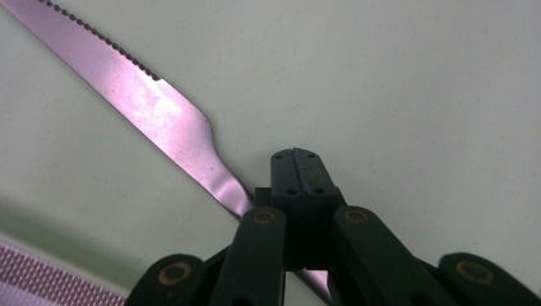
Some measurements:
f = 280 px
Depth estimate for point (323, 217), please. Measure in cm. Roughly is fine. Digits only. 7
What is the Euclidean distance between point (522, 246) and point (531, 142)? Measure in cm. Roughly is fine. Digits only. 5
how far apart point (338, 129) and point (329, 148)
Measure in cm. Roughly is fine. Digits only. 1
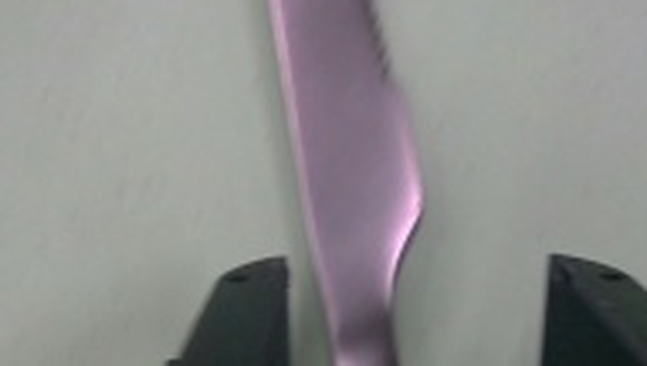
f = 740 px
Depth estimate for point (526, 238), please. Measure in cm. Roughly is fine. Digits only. 14
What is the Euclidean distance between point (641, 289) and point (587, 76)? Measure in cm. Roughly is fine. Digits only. 7
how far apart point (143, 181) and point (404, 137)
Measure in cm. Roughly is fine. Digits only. 5
